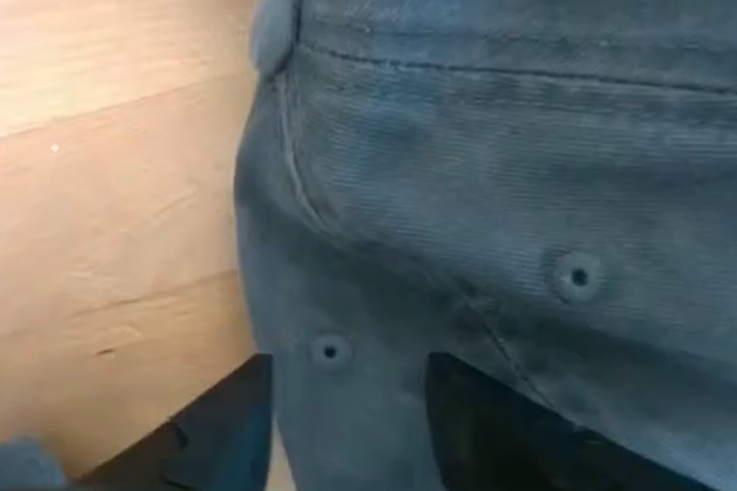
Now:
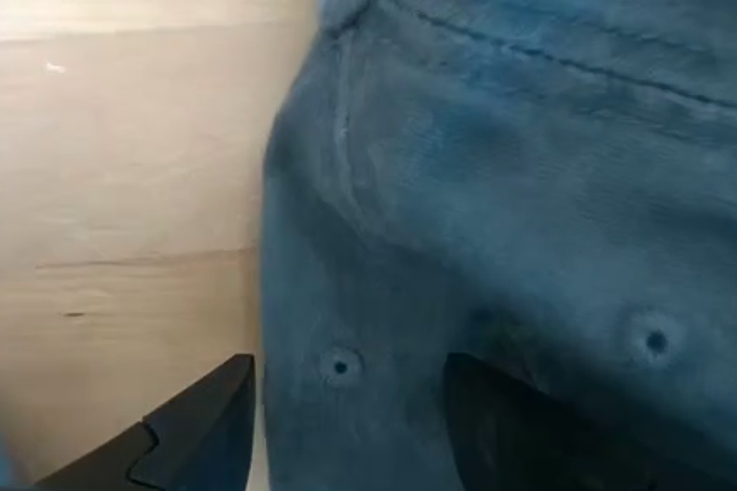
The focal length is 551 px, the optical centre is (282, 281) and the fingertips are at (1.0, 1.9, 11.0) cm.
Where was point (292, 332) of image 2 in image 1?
[279, 330]
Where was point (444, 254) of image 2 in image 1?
[393, 238]
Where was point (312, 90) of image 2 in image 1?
[261, 126]
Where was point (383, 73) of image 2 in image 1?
[311, 103]
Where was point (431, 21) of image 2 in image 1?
[339, 56]
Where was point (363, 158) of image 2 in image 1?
[311, 174]
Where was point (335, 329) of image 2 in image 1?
[318, 320]
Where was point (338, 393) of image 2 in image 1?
[333, 375]
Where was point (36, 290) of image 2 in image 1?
[71, 336]
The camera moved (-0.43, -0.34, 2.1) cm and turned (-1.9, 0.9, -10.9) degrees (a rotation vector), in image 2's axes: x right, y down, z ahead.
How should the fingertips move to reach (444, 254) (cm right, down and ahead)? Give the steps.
Match in image 1: (393, 238)
Lens distortion: small
Corrected for the turn = (393, 238) rotated by (1.9, -0.9, 10.9) degrees = (392, 241)
Shift in x = 392 − 444 = -52 px
Pixels from centre = 392 − 282 = 110 px
Depth = (focal length × move right − pixels from centre × move ahead) / shift = (551 × (-0.43) − 110 × 2.1) / (-52) = (-236.93 − 231) / (-52) = -467.93 / (-52) = 9.0 cm
Right of the camera = (x − centre x) × depth / focal length = (444 − 282) × 9.0 / 551 = 2.6 cm
Down from the camera = (y − centre y) × depth / focal length = (254 − 281) × 9.0 / 551 = -0.4 cm
From the fingertips = (right, down, depth) − fingertips = (2.6, -0.4, 9.0) − (1.0, 1.9, 11.0) = (1.6, -2.3, -2.0) cm
Between the fingers? no
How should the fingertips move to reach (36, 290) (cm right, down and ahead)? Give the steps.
Match in image 1: (71, 336)
Lens distortion: small
Corrected for the turn = (71, 336) rotated by (1.9, -0.9, 10.9) degrees = (56, 276)
Shift in x = 56 − 36 = 20 px
Pixels from centre = 56 − 282 = -226 px
Depth = (focal length × move right − pixels from centre × move ahead) / shift = (551 × (-0.43) − (-226) × 2.1) / 20 = (-236.93 − (-474.6)) / 20 = 237.67 / 20 = 11.9 cm
Right of the camera = (x − centre x) × depth / focal length = (36 − 282) × 11.9 / 551 = -5.3 cm
Down from the camera = (y − centre y) × depth / focal length = (290 − 281) × 11.9 / 551 = 0.2 cm
From the fingertips = (right, down, depth) − fingertips = (-5.3, 0.2, 11.9) − (1.0, 1.9, 11.0) = (-6.3, -1.7, 0.9) cm
Between the fingers? no
